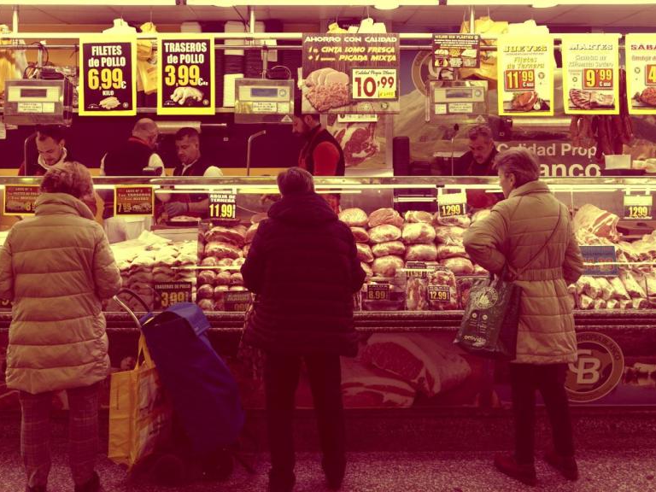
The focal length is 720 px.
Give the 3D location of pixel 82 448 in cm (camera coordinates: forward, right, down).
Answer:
(353, -121, 100)

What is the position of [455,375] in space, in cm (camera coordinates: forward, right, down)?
(428, 75, 76)

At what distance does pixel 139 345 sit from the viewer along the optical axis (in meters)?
3.73

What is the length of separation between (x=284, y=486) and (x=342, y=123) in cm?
472

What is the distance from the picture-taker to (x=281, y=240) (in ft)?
11.8

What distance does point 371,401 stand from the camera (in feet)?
14.0

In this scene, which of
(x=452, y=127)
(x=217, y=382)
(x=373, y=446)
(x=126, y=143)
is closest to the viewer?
(x=217, y=382)

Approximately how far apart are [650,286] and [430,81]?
1.86 m

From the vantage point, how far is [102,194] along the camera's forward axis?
444 cm

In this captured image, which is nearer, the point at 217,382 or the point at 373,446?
the point at 217,382

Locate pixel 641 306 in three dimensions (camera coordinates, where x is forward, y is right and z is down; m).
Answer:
(4.32, 1.86, 0.36)

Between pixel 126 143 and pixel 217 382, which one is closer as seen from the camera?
pixel 217 382

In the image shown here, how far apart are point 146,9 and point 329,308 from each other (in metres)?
6.81

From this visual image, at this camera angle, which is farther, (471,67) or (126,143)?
(126,143)

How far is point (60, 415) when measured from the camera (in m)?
4.27

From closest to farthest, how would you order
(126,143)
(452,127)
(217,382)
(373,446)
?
(217,382), (373,446), (126,143), (452,127)

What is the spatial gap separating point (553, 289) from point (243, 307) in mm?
1735

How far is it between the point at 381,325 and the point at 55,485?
1.96m

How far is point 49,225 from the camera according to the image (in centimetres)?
341

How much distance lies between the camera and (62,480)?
3.85 meters

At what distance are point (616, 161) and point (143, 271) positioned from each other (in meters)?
3.53

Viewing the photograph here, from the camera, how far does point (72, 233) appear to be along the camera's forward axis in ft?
11.2

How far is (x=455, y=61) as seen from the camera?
182 inches
